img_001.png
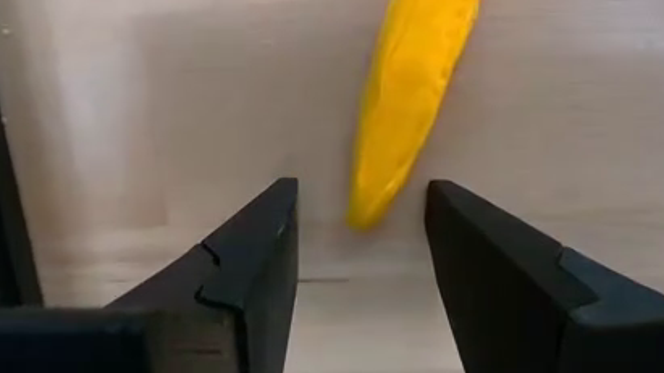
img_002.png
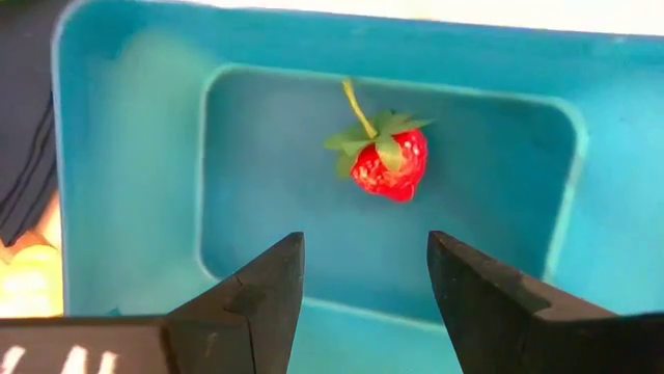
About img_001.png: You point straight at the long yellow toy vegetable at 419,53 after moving 0.7 cm right and 3.3 cm up.
